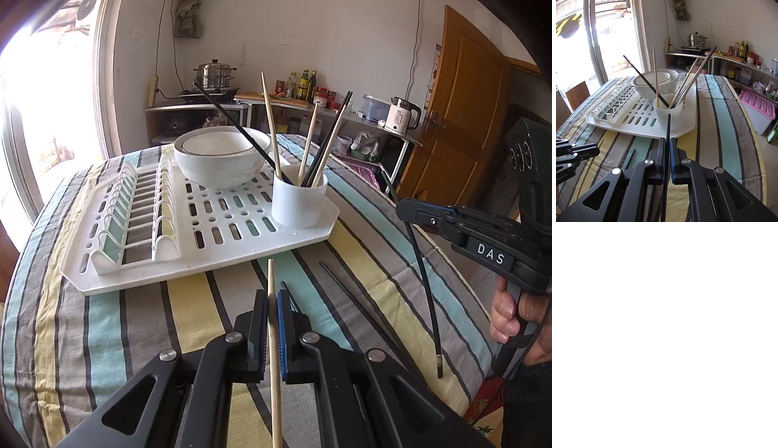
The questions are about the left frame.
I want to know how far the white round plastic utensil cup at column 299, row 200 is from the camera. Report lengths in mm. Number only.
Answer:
244
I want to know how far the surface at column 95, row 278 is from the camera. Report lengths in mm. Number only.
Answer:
174
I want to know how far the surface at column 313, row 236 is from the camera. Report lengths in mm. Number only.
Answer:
262
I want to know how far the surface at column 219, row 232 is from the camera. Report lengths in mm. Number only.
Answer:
261
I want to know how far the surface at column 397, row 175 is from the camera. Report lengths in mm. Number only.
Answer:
1298
